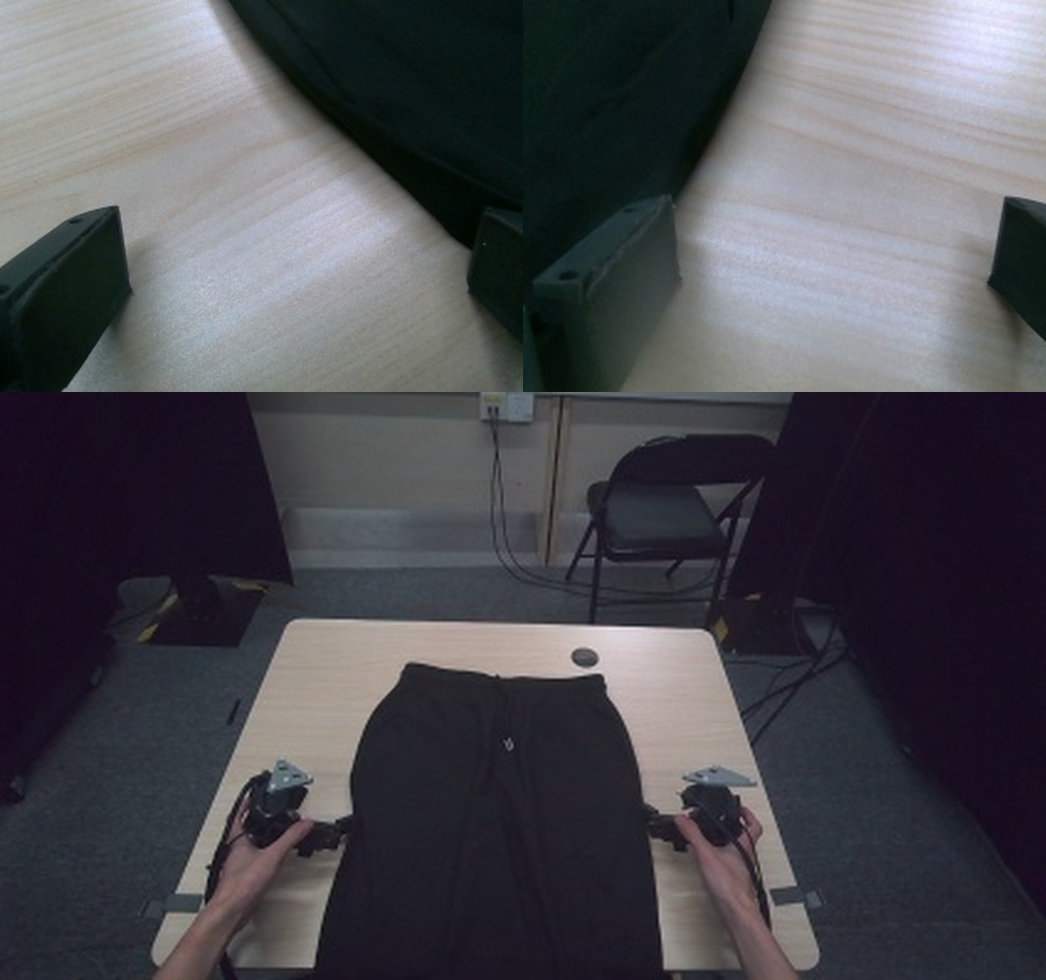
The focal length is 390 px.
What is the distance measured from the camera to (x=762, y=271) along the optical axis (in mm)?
102

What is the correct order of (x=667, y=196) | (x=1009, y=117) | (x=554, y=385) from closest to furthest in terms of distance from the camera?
(x=554, y=385)
(x=667, y=196)
(x=1009, y=117)

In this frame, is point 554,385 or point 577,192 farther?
point 577,192

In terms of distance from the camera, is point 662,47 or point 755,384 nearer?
point 755,384

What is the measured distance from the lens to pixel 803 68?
135mm

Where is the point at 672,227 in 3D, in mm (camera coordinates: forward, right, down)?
(89, -25, 7)

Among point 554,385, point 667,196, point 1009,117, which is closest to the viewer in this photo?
point 554,385

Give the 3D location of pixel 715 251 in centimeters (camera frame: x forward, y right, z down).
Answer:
(10.5, -1.8, 1.5)

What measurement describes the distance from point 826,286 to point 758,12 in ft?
0.351

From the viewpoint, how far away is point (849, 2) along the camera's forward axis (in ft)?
0.496

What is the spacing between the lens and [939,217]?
0.107 m

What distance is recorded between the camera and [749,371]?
9.1 cm

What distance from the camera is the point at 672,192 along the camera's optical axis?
3.98 inches

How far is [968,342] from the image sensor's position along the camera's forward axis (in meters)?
0.092

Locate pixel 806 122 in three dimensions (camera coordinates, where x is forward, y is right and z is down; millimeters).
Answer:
(124, 7, -23)

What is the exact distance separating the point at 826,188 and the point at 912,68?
0.189 ft

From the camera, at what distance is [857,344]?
9.3 centimetres

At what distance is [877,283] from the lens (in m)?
0.099

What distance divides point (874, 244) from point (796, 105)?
0.053m

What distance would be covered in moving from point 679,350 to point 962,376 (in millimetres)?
67

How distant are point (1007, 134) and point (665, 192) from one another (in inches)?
4.10

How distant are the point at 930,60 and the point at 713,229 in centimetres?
9.6
